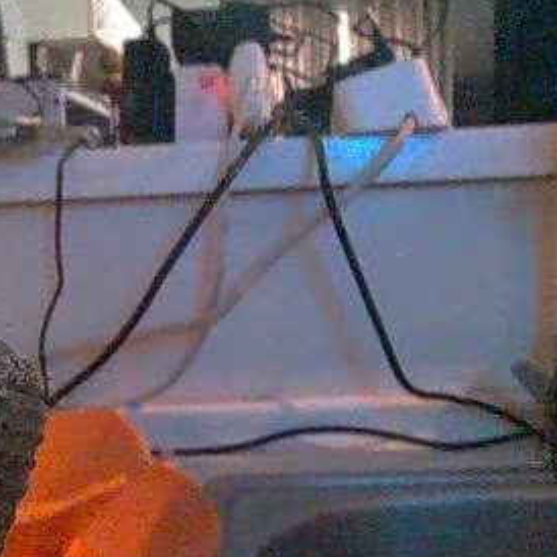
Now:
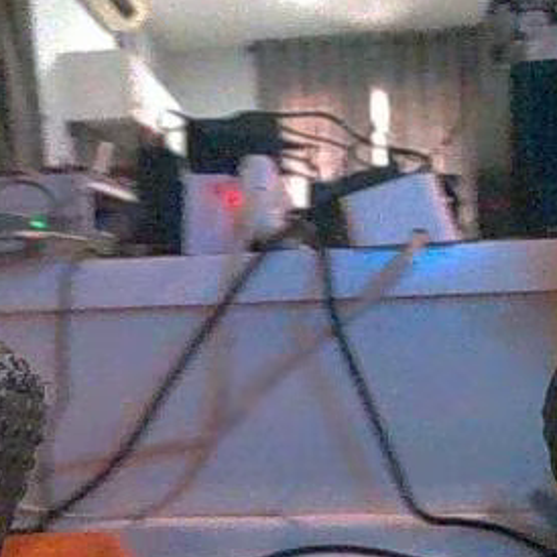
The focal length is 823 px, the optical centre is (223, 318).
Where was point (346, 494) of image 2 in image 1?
[337, 376]
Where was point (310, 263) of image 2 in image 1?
[301, 150]
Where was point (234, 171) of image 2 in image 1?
[223, 61]
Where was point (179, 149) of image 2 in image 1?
[166, 41]
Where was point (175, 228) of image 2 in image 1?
[166, 118]
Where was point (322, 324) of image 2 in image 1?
[314, 210]
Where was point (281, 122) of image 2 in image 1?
[269, 13]
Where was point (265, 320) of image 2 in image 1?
[258, 207]
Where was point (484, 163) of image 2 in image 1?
[464, 62]
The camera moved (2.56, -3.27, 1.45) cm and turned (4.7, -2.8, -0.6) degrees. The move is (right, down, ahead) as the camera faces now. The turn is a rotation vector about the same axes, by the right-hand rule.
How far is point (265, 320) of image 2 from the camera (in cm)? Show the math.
Same point in image 1: (258, 207)
Lens distortion: small
Corrected for the turn = (258, 207) rotated by (-4.7, 2.8, 0.6) degrees = (299, 275)
Disparity in y = 275 − 320 = -45 px
Pixels from centre = 275 − 318 = -43 px
Depth = (focal length × move down − pixels from centre × move ahead) / disparity = (823 × (-3.27) − (-43) × 1.45) / (-45) = (-2691.21 − (-62.35)) / (-45) = -2628.86 / (-45) = 58.4 cm
